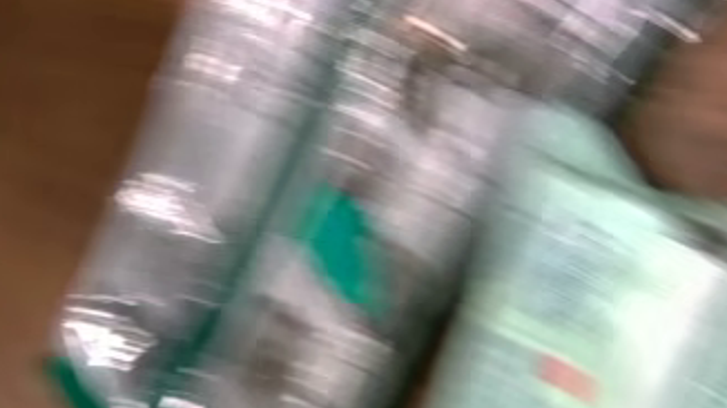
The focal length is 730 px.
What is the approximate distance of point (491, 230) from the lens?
16.5 cm

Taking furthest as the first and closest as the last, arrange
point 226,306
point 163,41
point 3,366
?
point 3,366 → point 163,41 → point 226,306

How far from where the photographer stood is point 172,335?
23.7 centimetres

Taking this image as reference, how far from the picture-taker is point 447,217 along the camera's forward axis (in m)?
0.165

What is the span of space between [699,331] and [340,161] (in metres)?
0.093

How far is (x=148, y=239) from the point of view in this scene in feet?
0.809

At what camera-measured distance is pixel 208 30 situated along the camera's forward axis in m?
0.233

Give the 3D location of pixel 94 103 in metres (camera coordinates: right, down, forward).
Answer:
(-0.111, -0.041, 0.297)

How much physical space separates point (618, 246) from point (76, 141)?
0.777 feet

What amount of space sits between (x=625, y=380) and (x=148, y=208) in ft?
0.548

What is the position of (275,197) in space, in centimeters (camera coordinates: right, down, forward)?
(-2.5, -0.2, 20.7)

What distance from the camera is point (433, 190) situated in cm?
16.8

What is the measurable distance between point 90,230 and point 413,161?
17.8 centimetres

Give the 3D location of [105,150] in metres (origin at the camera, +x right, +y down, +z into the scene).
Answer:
(-0.105, -0.022, 0.291)

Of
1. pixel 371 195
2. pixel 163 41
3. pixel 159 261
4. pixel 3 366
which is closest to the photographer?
pixel 371 195

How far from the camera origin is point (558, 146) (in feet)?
0.512

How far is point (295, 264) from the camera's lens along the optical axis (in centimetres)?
19.4

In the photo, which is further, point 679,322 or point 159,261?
point 159,261

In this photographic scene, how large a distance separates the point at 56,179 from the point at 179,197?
108 mm

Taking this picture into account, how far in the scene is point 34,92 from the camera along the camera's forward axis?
0.331 metres

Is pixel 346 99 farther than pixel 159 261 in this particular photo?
No

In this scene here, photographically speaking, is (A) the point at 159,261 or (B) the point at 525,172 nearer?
(B) the point at 525,172

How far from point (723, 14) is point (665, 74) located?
0.049 feet
